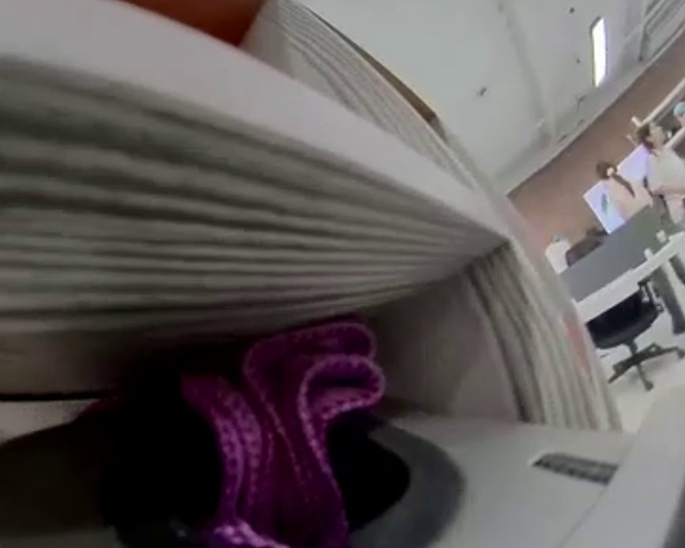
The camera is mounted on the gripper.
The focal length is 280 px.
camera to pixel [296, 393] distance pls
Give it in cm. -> About 7.6 cm.
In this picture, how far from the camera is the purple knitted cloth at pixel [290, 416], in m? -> 0.073 m, roughly.
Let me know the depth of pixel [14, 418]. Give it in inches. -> 1.9 in from the camera.
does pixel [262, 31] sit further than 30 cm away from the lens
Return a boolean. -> false
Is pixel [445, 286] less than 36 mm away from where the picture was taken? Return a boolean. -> false
